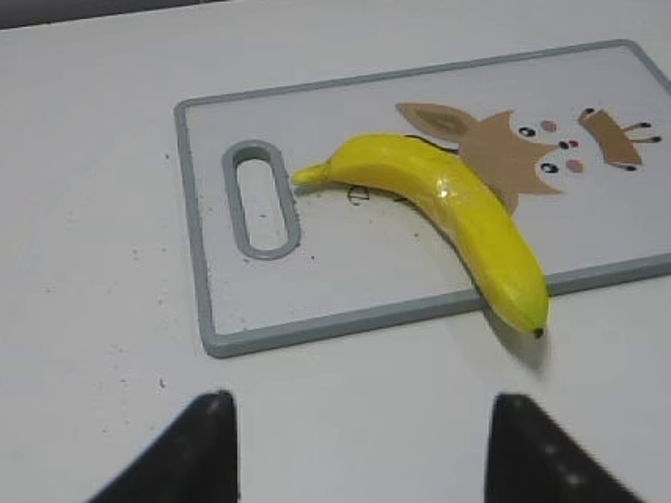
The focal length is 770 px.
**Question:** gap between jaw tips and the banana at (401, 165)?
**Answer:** 37.4 centimeters

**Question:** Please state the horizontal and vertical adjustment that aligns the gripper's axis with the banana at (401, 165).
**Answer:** 3.1 centimeters right and 5.3 centimeters down

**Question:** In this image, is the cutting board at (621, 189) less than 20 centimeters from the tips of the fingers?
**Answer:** no

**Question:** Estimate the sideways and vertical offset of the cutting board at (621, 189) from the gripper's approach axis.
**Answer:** 17.7 centimeters right and 7.6 centimeters down

